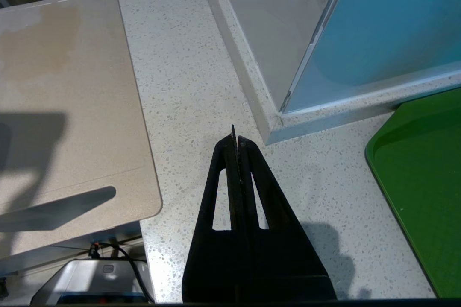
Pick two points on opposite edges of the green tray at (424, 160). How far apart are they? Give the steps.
Real span ≈ 20.6 cm
Opposite edges: (424, 97), (424, 269)
Apparent span = 269 - 97 = 172 px
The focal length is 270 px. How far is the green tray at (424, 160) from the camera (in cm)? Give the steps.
Depth = focal length × real span / apparent span = 270 × 20.6 / 172 = 32.3 cm
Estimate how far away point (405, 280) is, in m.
0.279
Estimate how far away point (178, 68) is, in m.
0.359
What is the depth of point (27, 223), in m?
0.296
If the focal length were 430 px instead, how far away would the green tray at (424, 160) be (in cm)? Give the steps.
Depth = focal length × real span / apparent span = 430 × 20.6 / 172 = 51.5 cm
